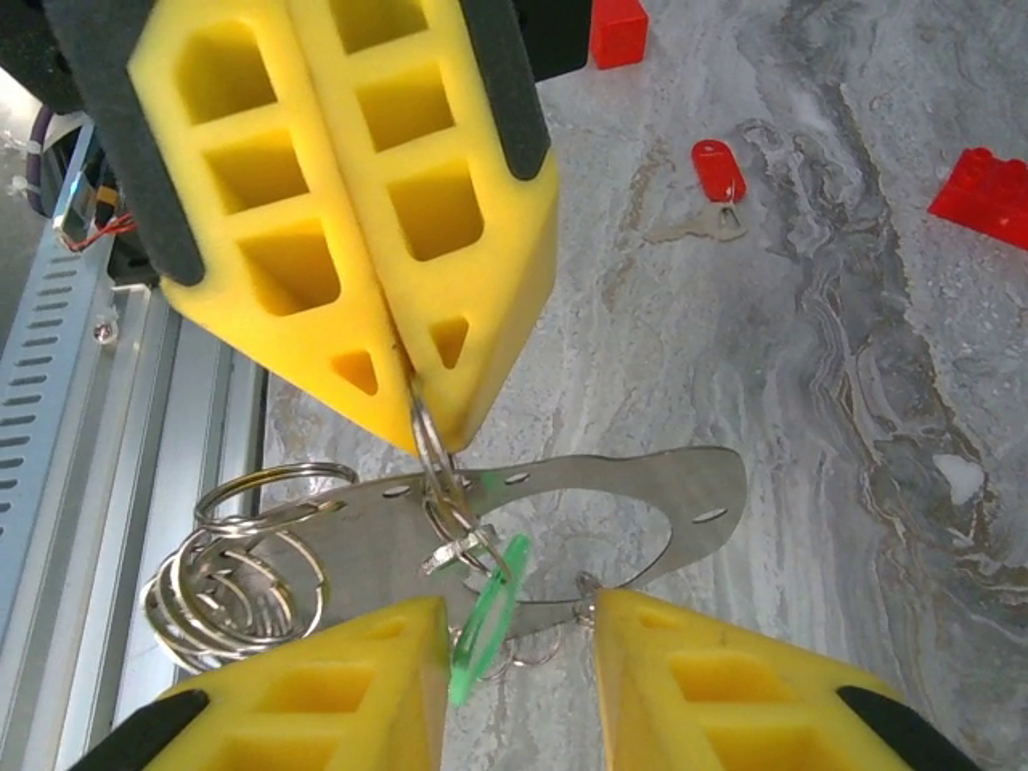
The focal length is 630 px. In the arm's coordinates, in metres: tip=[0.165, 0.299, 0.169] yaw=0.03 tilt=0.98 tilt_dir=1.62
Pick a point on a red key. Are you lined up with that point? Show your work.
Red key: at (715, 164)
Where the gripper would land if lowered vertically: (532, 704)
Offset right in the image ≈ 0.108 m
Offset up in the image ≈ 0.264 m
Image right, in the arm's axes = (cos(yaw), sin(yaw)) = (cos(0.03), sin(0.03)) = (1.000, 0.030)
Image up, in the arm's axes = (-sin(yaw), cos(yaw)) = (-0.030, 1.000)
Move = offset right · image right + offset up · image up = 0.108 · (1.000, 0.030) + 0.264 · (-0.030, 1.000) = (0.100, 0.267) m
Goal = tip + move = (0.165, 0.299) + (0.100, 0.267) = (0.265, 0.566) m
Length of the move = √(0.100² + 0.267²) = 0.285 m
Lined up (within 0.02 m)? 0.285 ≥ 0.02, so no
